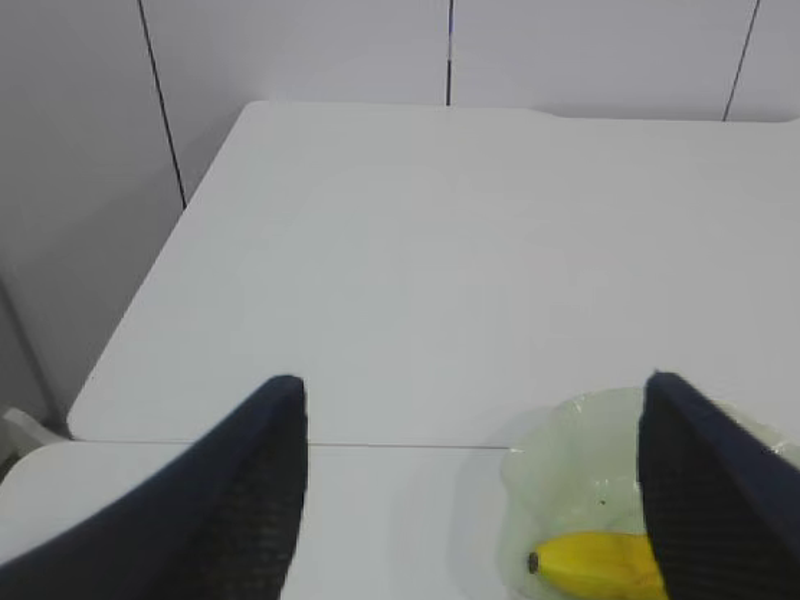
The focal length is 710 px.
**Question:** How much should the hand move in the plane at right angles to the fingers to point right at the plate seen at (576, 464)? A rough figure will do. Write numbers in words.
**Answer:** right three inches, then down ten inches

**Question:** how far in front of the tool tip is the plate seen at (576, 464), along the approach
A rough figure will do. Write numbers in words.
**Answer:** eleven inches

